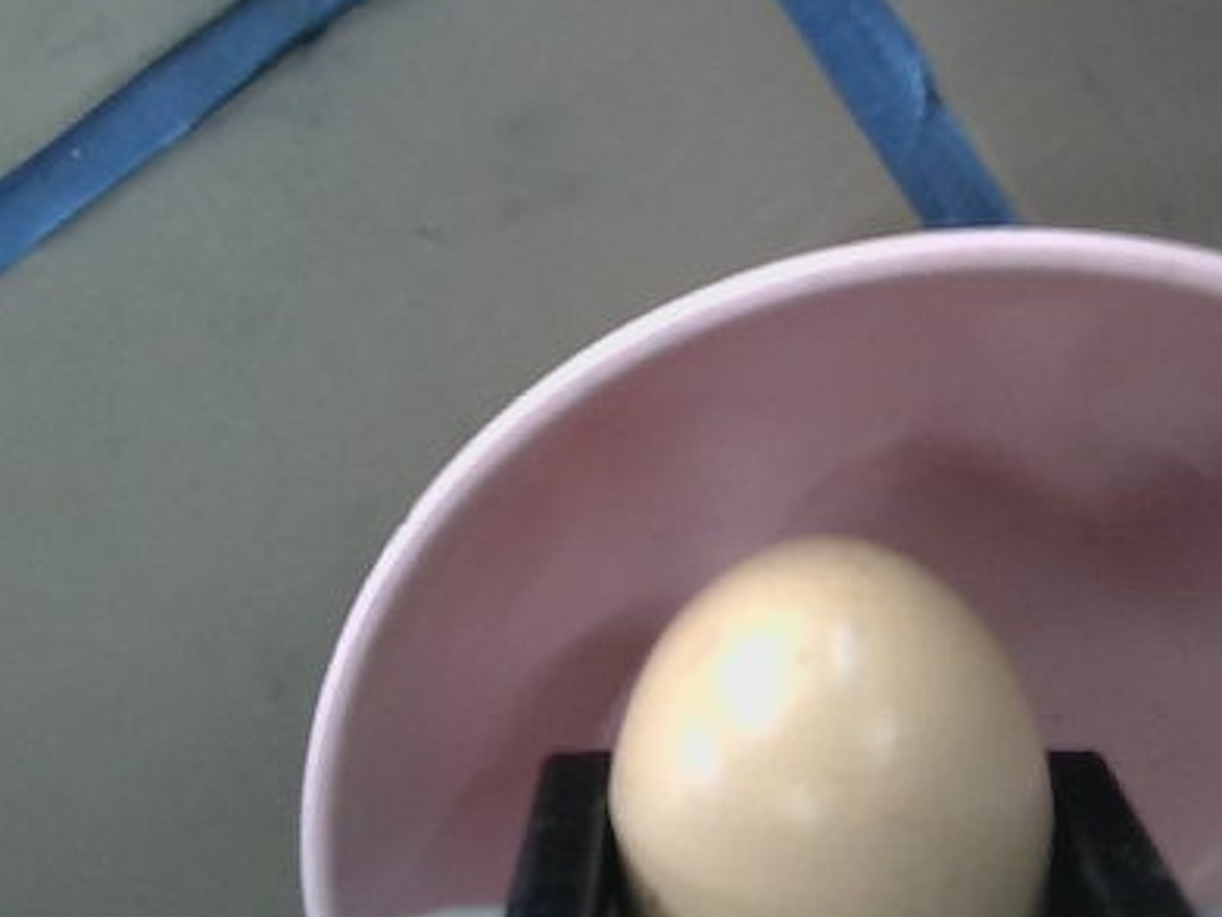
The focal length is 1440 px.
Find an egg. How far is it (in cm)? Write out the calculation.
Position in the image: (830, 765)
Opposite edges: (612, 801), (1048, 801)
Apparent size = 1048 - 612 = 436 px
Actual size ~ 4.2 cm
Distance = focal length * actual size / apparent size = 1440 * 4.2 / 436 = 13.9 cm
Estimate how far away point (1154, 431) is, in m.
0.16
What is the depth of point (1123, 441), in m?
0.16
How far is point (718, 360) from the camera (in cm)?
13.7
